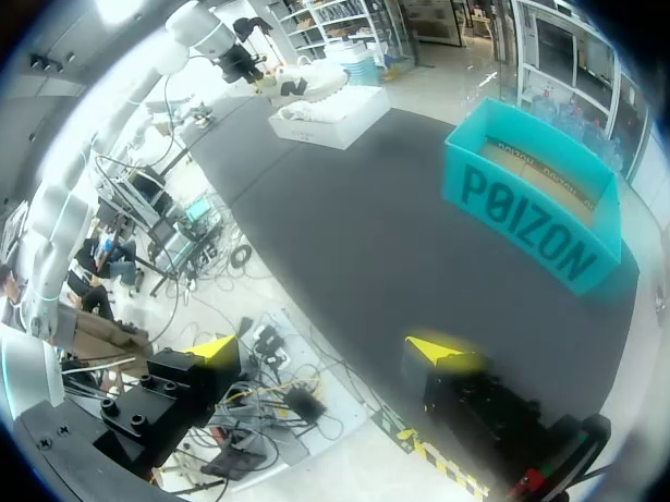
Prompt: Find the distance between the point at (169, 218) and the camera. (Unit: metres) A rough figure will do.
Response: Its depth is about 1.91 metres.

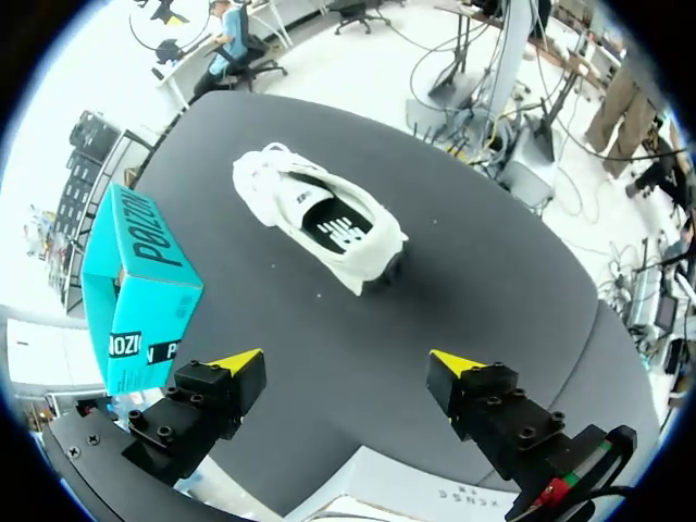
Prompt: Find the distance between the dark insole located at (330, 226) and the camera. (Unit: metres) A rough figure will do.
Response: Its depth is about 0.26 metres.

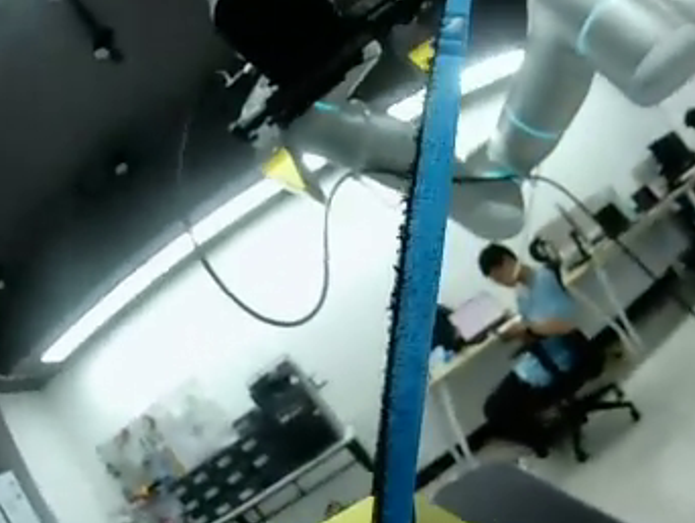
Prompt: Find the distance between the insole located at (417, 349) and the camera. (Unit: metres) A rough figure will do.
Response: Its depth is about 0.07 metres.

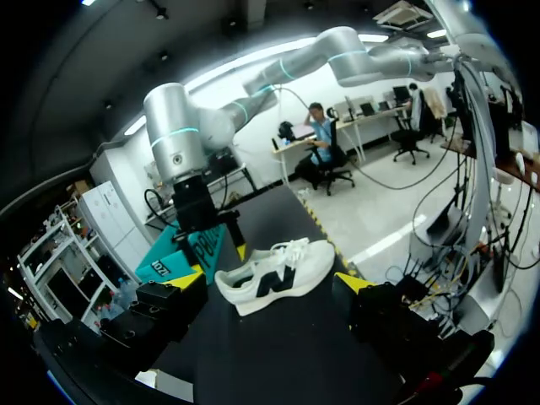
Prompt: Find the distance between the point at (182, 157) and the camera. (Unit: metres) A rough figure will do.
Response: Its depth is about 0.26 metres.

